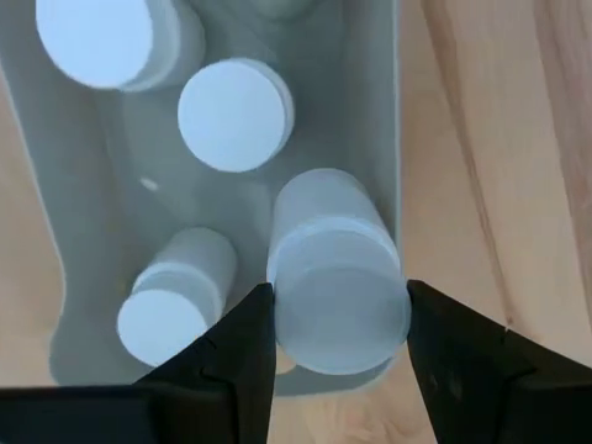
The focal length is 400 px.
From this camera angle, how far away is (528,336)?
246 millimetres

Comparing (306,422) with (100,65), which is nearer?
(100,65)

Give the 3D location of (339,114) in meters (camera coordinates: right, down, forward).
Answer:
(0.022, -0.055, 0.202)

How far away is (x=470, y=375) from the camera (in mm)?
69

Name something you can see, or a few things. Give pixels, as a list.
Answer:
- pale grey-blue basket (382,137)

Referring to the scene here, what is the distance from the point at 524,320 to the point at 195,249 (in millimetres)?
201

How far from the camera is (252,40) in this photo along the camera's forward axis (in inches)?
7.58

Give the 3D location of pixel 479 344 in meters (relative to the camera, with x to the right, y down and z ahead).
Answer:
(0.032, 0.021, 0.068)

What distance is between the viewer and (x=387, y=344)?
100mm

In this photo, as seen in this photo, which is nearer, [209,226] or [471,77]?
[471,77]

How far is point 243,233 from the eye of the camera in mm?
224

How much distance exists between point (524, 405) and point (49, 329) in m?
0.270

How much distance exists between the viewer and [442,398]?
0.080 meters

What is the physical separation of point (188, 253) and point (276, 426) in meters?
0.154

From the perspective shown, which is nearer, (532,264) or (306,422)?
(532,264)

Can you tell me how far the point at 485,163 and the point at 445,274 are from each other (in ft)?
0.219

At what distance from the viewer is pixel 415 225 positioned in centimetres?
22.3

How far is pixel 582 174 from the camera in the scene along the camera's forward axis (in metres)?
0.213
